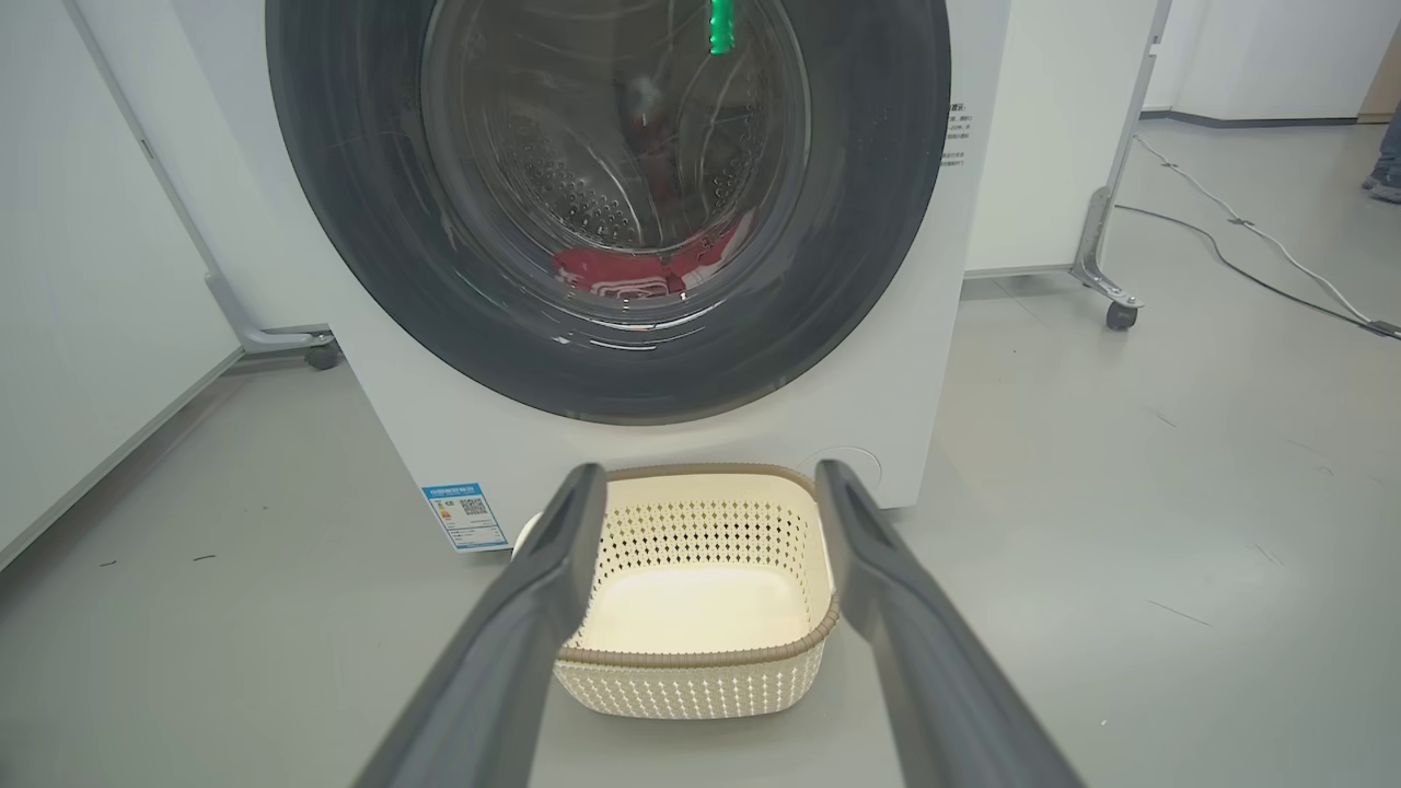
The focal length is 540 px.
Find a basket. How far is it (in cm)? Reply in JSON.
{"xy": [683, 630], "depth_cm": 58.3}
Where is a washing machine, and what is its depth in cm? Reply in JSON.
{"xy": [620, 198], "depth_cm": 50.6}
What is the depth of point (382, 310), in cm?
48.5
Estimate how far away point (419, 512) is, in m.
0.781
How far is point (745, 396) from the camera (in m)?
0.502
